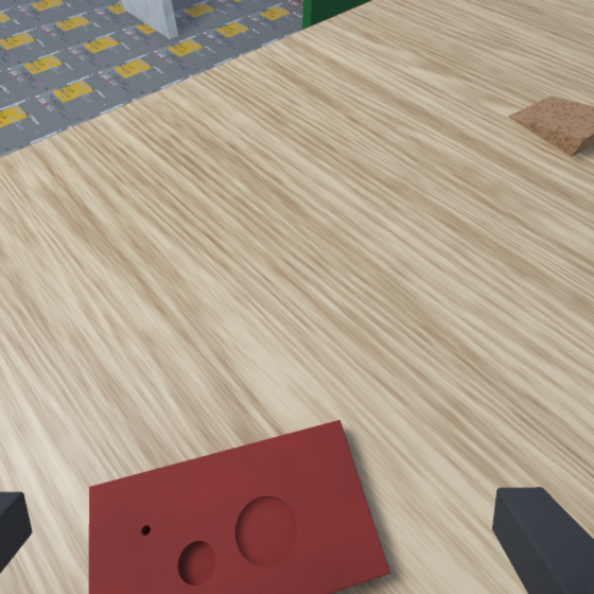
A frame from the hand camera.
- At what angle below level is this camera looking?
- Approximately 56 deg.
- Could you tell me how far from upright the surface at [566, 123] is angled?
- Approximately 76 deg.
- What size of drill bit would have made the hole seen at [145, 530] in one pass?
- Approximately 0.4 centimetres.
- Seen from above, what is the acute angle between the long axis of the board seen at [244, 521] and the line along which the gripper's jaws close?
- Approximately 15 deg.
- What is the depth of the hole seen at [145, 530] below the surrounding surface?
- Approximately 0.8 centimetres.
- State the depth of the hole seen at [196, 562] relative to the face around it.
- Approximately 0.6 centimetres.
